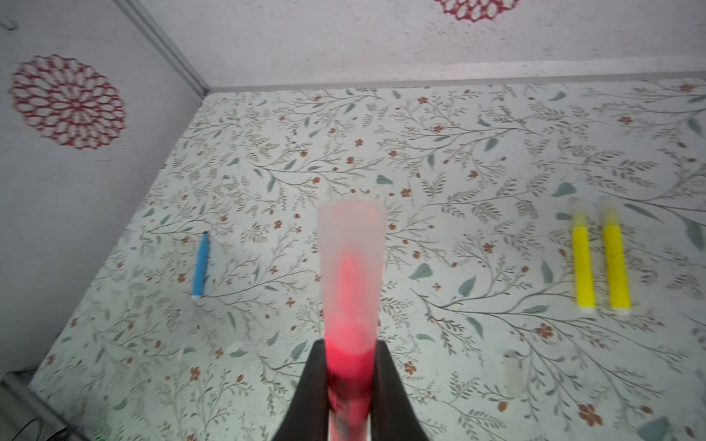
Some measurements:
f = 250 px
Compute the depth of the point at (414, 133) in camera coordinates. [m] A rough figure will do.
Close to 0.45 m.
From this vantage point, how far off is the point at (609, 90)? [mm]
387 mm from the camera.
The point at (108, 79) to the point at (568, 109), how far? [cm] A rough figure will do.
Roughly 93 cm.
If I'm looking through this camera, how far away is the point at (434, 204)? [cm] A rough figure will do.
Close to 39 cm.
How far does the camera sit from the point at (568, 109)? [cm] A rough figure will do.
I'd estimate 39 cm.
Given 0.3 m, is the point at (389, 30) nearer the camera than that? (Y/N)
N
